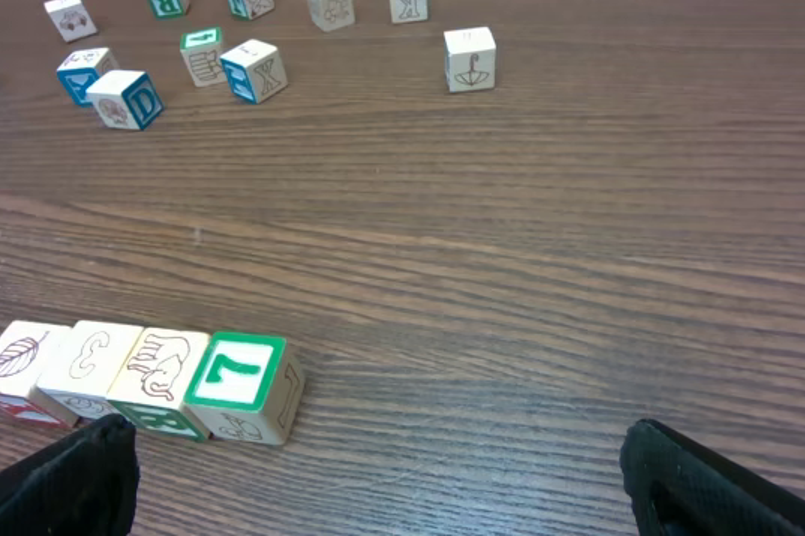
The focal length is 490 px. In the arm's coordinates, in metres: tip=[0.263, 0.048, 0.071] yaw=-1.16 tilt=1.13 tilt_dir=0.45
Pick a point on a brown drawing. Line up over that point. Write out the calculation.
Brown drawing: pixel (21, 351)
Spot straight below the gripper: (414, 534)
Offset right in the image ≈ -0.150 m
Offset up in the image ≈ 0.060 m
Image right, in the arm's axes = (cos(yaw), sin(yaw)) = (cos(-1.16), sin(-1.16)) = (0.399, -0.917)
Image up, in the arm's axes = (-sin(yaw), cos(yaw)) = (0.917, 0.399)
Move = offset right * image right + offset up * image up = -0.150 * (0.399, -0.917) + 0.060 * (0.917, 0.399) = (-0.005, 0.161) m
Target = tip + move = (0.263, 0.048) + (-0.005, 0.161) = (0.258, 0.209) m
Length of the move = sqrt((-0.005)^2 + 0.161^2) = 0.161 m
Lined up already (within 0.02 m)? 0.161 >= 0.02, so no
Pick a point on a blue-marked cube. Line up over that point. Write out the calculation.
Blue-marked cube: pixel (123, 96)
Spot straight below the gripper: (414, 534)
Offset right in the image ≈ -0.187 m
Offset up in the image ≈ 0.259 m
Image right, in the arm's axes = (cos(yaw), sin(yaw)) = (cos(-1.16), sin(-1.16)) = (0.399, -0.917)
Image up, in the arm's axes = (-sin(yaw), cos(yaw)) = (0.917, 0.399)
Move = offset right * image right + offset up * image up = -0.187 * (0.399, -0.917) + 0.259 * (0.917, 0.399) = (0.163, 0.275) m
Target = tip + move = (0.263, 0.048) + (0.163, 0.275) = (0.426, 0.323) m
Length of the move = sqrt(0.163^2 + 0.275^2) = 0.320 m
Lined up already (within 0.02 m)? 0.320 >= 0.02, so no
